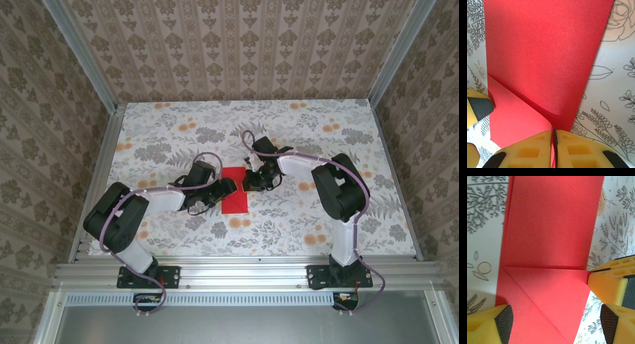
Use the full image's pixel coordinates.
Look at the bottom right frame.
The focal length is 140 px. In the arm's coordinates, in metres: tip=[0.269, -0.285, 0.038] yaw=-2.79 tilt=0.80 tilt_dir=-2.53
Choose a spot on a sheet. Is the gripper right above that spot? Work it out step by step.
Sheet: pixel (549, 228)
Going straight down, the gripper lands at: (535, 297)
Offset right in the picture ≈ 0.016 m
Offset up in the picture ≈ 0.054 m
Picture right, in the arm's axes = (cos(yaw), sin(yaw)) = (cos(-2.79), sin(-2.79)) = (-0.939, -0.344)
Picture up, in the arm's axes = (-sin(yaw), cos(yaw)) = (0.344, -0.939)
Move = offset right * picture right + offset up * picture up = 0.016 * (-0.939, -0.344) + 0.054 * (0.344, -0.939) = (0.004, -0.056) m
Goal = tip + move = (0.269, -0.285) + (0.004, -0.056) = (0.273, -0.341) m
Length of the move = sqrt(0.004^2 + (-0.056)^2) = 0.056 m
Lined up (within 0.02 m)? 0.056 >= 0.02, so no
